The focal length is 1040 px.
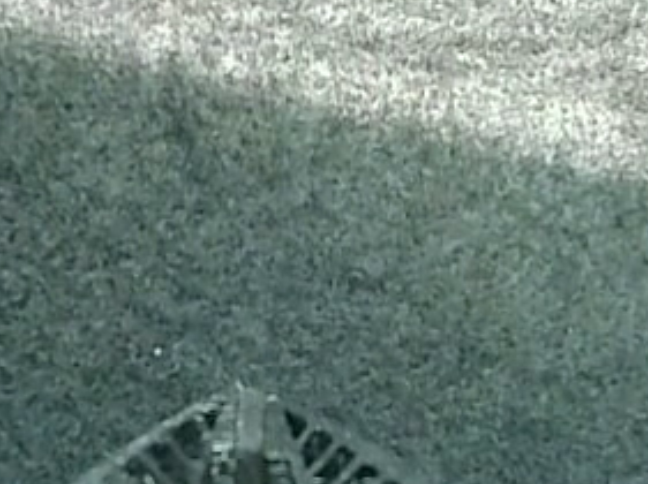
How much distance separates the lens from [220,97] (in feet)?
0.503

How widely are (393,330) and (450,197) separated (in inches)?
0.84

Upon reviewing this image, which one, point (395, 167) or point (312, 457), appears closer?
point (312, 457)

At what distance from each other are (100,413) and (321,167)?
46 mm

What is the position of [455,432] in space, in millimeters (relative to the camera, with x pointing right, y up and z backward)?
(18, -26, -141)

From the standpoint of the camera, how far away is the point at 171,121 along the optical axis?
152 millimetres

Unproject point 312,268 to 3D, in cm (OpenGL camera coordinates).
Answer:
(-0.2, -0.4, -14.7)

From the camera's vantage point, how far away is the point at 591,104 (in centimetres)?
15.4

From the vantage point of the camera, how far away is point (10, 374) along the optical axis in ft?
0.468

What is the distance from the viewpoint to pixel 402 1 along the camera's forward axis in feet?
0.517

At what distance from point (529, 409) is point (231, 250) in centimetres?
4.7

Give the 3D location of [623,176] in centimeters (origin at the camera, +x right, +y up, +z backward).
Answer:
(4.4, 1.0, -15.1)

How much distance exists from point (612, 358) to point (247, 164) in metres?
0.058

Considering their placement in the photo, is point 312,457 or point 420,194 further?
point 420,194

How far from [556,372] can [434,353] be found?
0.017 m

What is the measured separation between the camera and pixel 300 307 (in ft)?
0.477

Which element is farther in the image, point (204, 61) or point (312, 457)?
point (204, 61)

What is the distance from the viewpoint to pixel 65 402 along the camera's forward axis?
14.2cm

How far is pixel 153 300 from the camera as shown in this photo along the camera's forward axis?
0.145m

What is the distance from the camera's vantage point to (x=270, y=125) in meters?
0.152

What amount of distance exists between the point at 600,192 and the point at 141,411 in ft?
0.237
